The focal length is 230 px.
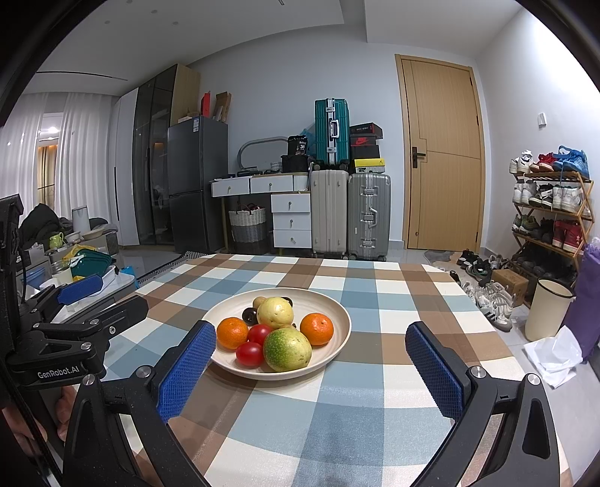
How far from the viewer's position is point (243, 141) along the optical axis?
2.240 m

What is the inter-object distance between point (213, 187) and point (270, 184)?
578mm

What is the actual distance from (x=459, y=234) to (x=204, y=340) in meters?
2.613

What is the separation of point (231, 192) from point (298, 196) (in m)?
0.627

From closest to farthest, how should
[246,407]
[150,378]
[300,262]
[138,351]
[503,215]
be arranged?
1. [150,378]
2. [246,407]
3. [138,351]
4. [300,262]
5. [503,215]

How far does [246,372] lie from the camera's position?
0.627 ft

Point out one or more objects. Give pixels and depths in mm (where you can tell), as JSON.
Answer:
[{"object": "green guava", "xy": [286, 349], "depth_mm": 205}, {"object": "cream bin", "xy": [547, 308]}, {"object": "cream plate", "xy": [333, 304], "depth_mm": 330}, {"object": "checked table", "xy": [375, 412], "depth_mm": 174}, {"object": "yellow guava", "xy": [275, 312], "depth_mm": 271}]

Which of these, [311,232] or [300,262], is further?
[311,232]

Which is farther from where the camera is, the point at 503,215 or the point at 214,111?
the point at 214,111

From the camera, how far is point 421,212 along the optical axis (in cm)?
212.7

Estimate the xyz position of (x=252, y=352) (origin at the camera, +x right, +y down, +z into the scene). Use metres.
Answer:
(-0.062, 0.097, 0.225)

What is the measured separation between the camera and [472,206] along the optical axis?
77.28 inches

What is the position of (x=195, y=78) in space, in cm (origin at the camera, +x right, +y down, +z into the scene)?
(-147.7, -231.0, 195.9)

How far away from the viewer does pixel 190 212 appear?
207.8 cm

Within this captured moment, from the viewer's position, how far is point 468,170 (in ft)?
6.092

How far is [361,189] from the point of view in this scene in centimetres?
171.6

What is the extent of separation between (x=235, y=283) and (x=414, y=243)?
218.0 cm

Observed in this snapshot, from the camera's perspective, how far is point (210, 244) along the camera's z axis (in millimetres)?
2184
